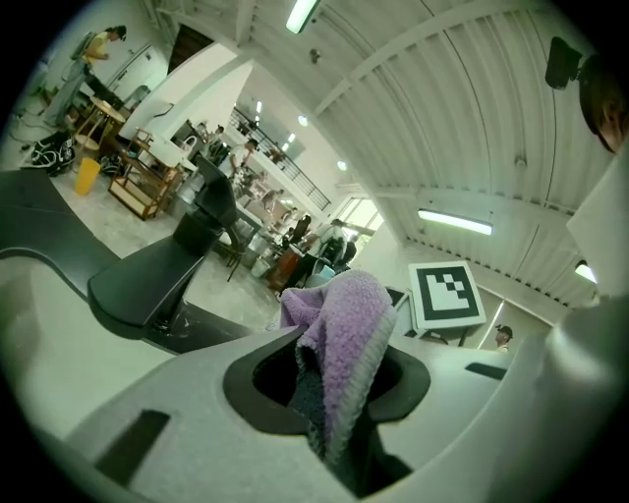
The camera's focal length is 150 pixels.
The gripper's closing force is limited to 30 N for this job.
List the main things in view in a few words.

Cloth, gripper, square marker, people, stools, ceiling lights

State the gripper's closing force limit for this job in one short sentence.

The closing force limit is 30 N.

depth of the purple cloth seen at (x=344, y=334)
Give it in feet.

0.2 ft

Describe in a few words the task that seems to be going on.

Handling a cloth with a gripper

How far into the scene is pixel (x=395, y=237), counting from the camera, in feet?

12.7 ft

How far do you reckon the purple cloth seen at (x=344, y=334) is from pixel (x=396, y=171), in feet?

9.9 ft

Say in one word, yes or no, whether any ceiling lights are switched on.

Yes

